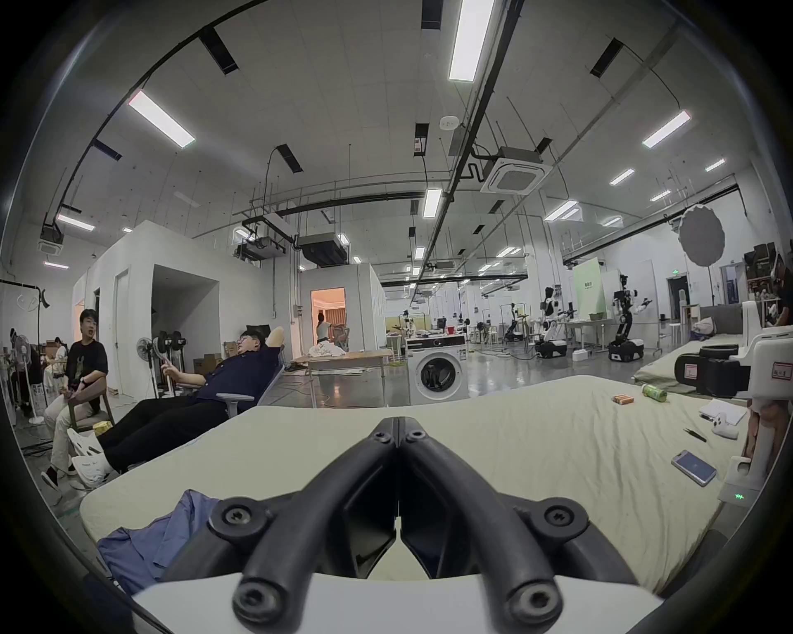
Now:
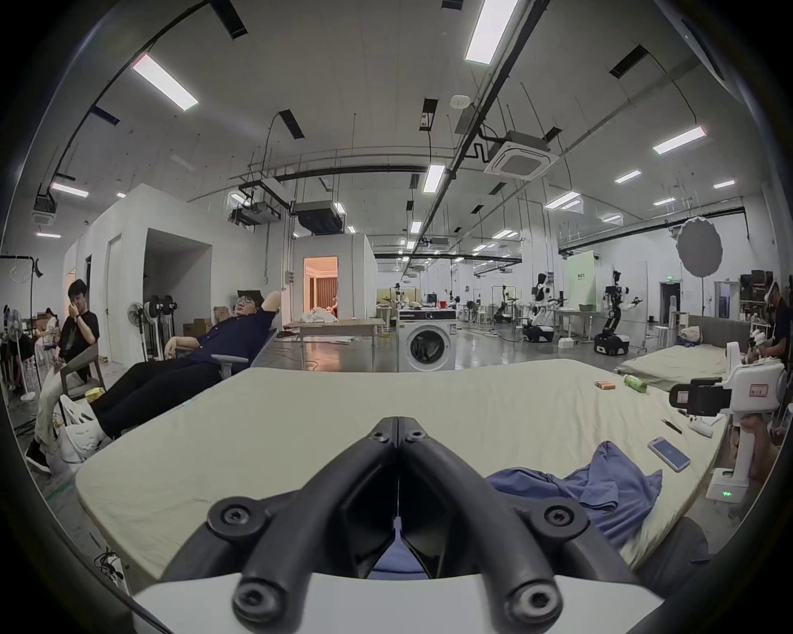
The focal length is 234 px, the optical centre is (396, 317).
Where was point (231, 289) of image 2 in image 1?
[240, 324]
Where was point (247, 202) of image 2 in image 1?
[251, 237]
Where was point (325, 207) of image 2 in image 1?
[329, 239]
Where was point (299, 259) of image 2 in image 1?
[306, 292]
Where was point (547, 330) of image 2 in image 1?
[559, 344]
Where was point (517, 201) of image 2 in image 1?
[517, 217]
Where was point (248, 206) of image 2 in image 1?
[252, 242]
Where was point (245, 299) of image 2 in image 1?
[245, 336]
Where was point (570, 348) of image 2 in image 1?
[584, 360]
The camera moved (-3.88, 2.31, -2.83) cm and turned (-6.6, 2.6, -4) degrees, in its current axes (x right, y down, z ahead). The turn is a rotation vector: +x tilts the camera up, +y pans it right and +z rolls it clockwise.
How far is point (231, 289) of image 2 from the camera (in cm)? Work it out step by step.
In image 1: (240, 324)
Lens distortion: too large to triangulate
Depth by eye ≈ 498.7 cm
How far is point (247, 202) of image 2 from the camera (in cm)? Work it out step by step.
In image 1: (251, 237)
Lens distortion: too large to triangulate
Depth by eye ≈ 506.7 cm
